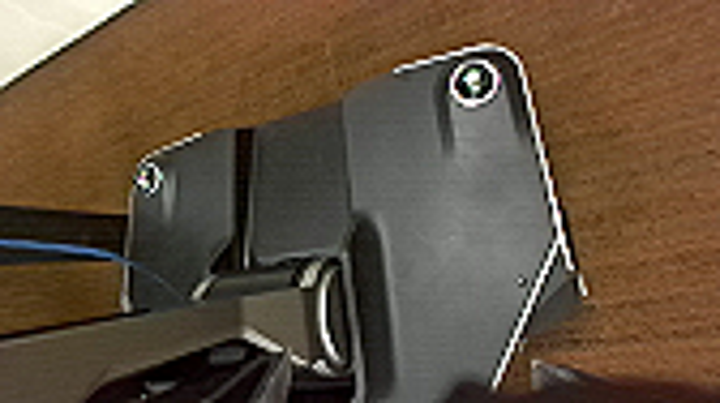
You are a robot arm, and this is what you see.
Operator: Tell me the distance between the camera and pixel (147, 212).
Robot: That's 648mm.
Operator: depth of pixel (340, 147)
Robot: The depth is 561mm.
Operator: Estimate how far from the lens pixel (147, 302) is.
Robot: Around 609mm.
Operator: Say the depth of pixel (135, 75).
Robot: Its depth is about 921mm.
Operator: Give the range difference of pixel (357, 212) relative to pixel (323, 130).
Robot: Looks like -107mm.
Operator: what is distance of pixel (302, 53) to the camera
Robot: Its depth is about 771mm.
